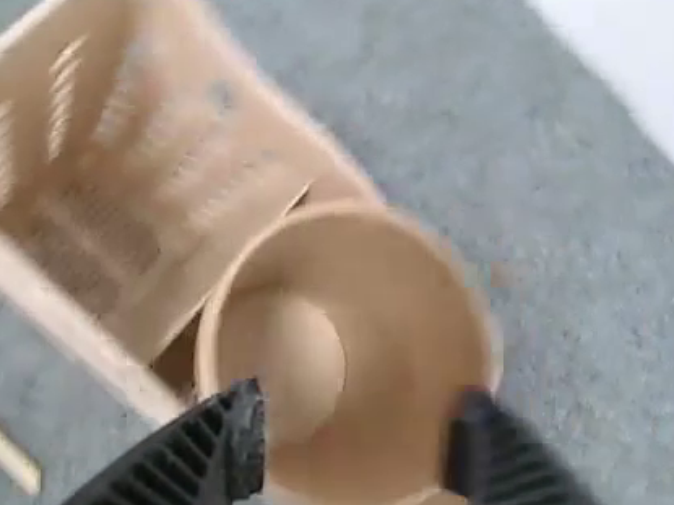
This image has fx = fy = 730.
I need the actual distance from the point at 337,38 to the basket at pixel 67,142, not the on-screen one. In cm, please.
16.1 cm.

Which is farther out, the point at 632,119 or the basket at pixel 67,142?
The point at 632,119.

What is the distance between the camera and the point at 337,38? In cm, please.
38.4 cm.

Estimate the camera's range to the point at 556,39. In cm, please.
44.7 cm.

Give the 3D distance separating the point at 20,10 and the point at 294,43. In cm, please.
12.7 cm.

